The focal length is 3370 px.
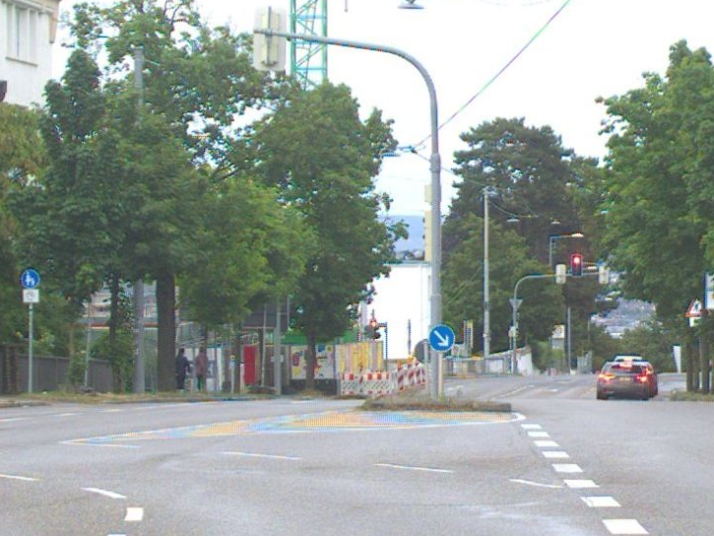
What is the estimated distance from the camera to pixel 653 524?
23102mm

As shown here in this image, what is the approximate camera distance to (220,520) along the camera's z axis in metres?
23.5

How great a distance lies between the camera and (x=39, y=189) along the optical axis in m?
78.2

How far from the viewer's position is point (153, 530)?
22454 millimetres

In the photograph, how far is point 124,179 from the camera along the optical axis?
78.1 metres
